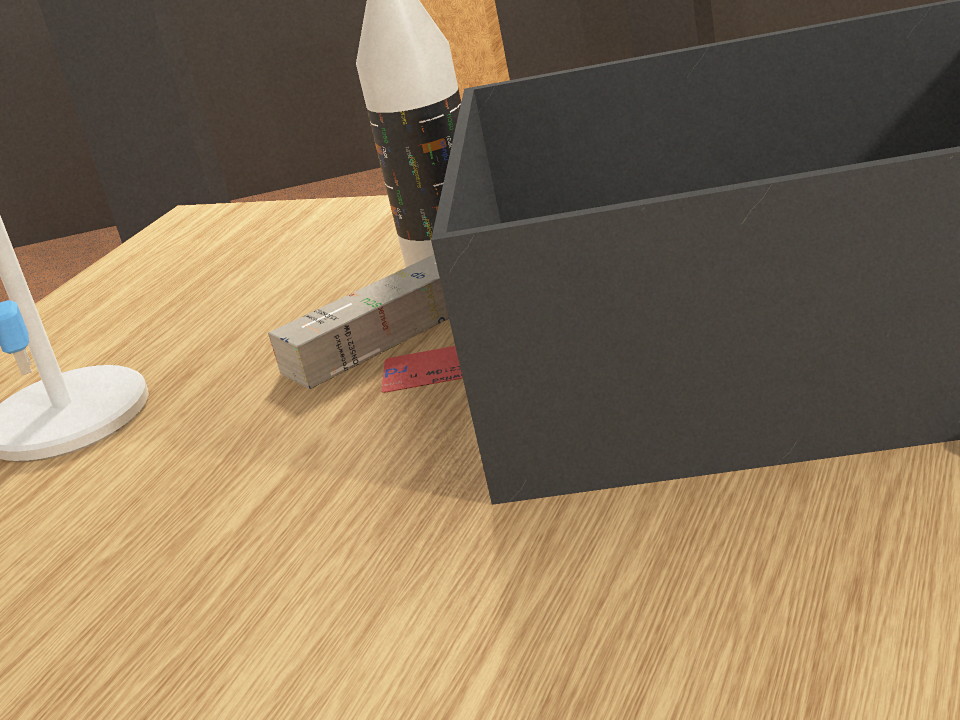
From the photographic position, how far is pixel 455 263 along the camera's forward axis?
67.8 centimetres

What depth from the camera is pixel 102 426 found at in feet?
3.018

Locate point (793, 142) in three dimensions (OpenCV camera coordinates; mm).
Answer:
(232, -161, 938)

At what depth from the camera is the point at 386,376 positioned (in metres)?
0.925

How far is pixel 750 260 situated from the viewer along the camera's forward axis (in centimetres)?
66.9

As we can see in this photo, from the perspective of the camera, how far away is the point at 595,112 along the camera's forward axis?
3.067ft

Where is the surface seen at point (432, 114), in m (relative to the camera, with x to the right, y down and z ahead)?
(-0.037, -0.193, 0.999)

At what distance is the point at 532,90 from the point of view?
93.0cm

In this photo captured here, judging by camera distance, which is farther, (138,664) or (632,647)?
(138,664)

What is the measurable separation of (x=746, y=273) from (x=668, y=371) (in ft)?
0.231

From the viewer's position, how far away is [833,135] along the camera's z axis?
36.78 inches

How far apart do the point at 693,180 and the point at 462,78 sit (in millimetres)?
1733

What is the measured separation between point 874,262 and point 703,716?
258mm

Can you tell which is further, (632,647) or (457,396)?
(457,396)

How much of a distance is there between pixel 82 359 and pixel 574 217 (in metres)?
0.563

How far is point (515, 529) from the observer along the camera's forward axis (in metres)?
0.721

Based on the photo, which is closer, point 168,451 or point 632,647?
point 632,647
